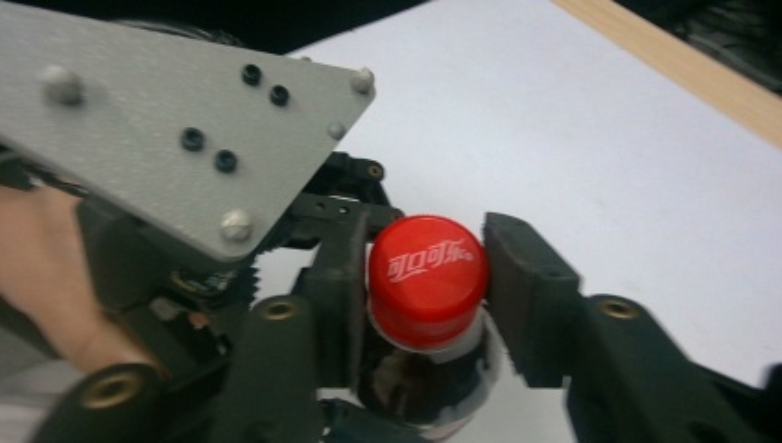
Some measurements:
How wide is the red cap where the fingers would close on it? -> About 2.7 centimeters, judging by the image.
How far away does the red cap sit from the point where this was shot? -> 9.4 centimeters from the camera.
